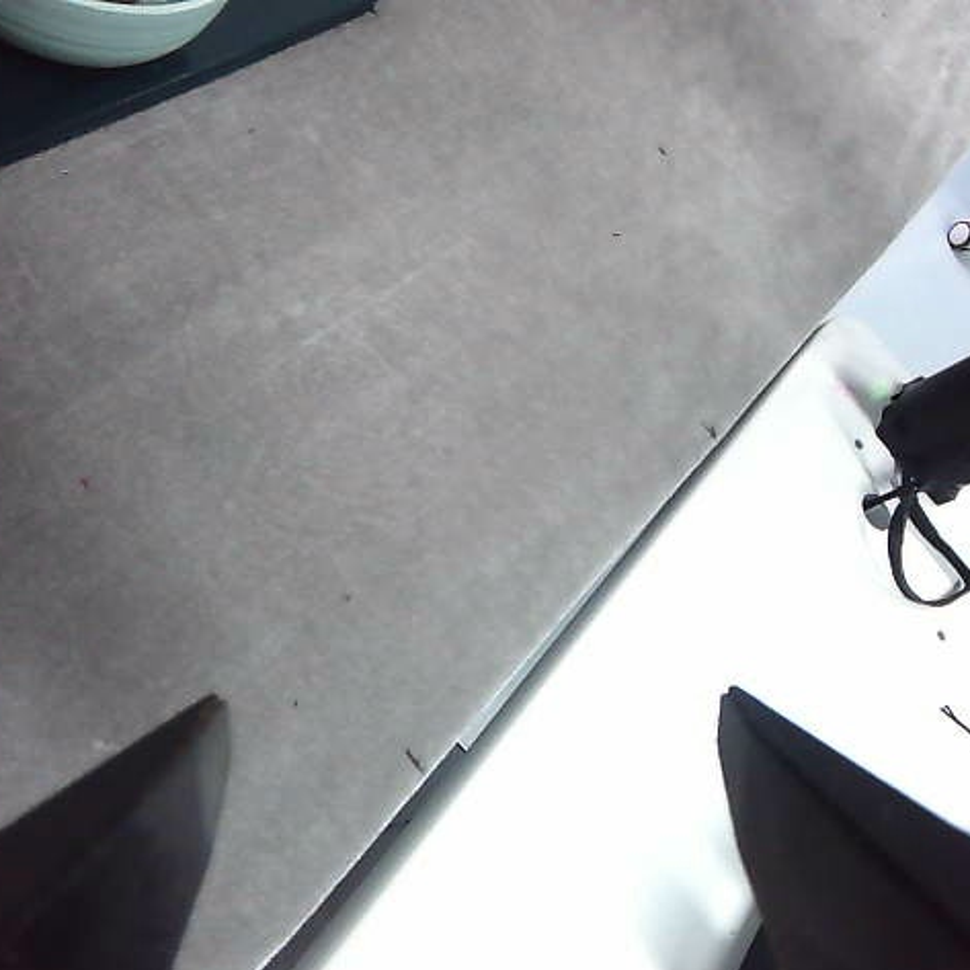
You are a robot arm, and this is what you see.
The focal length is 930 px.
For alignment with the bowl at pixel column 76, row 31, how should the TCP move across and up or down in its own frame? Answer: Left 12.7 centimeters, up 10.4 centimeters
Estimate depth: the bowl at pixel column 76, row 31. Answer: 29.5 centimeters
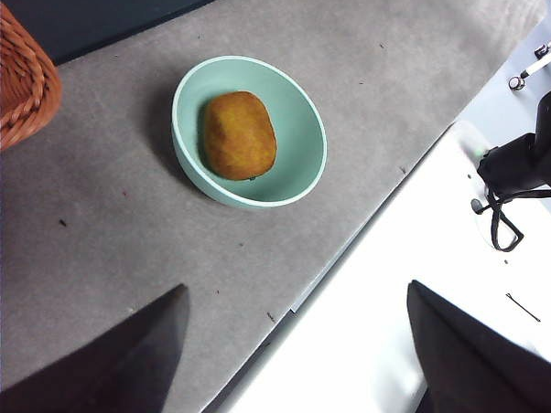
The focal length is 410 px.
For alignment with the wicker basket at pixel column 29, row 79, how should the TCP move across and up or down in its own frame? Answer: Left 15.1 centimeters, up 5.0 centimeters
Estimate depth: the wicker basket at pixel column 29, row 79. Answer: 23.1 centimeters
